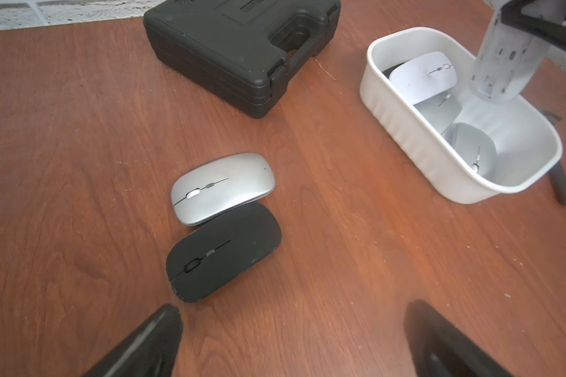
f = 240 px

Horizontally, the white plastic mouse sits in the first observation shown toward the right.
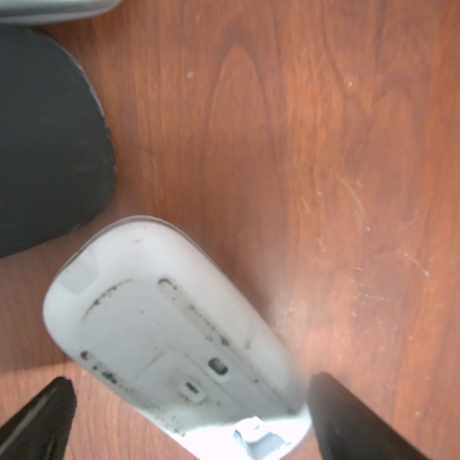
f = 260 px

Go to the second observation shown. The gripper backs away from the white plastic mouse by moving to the right.
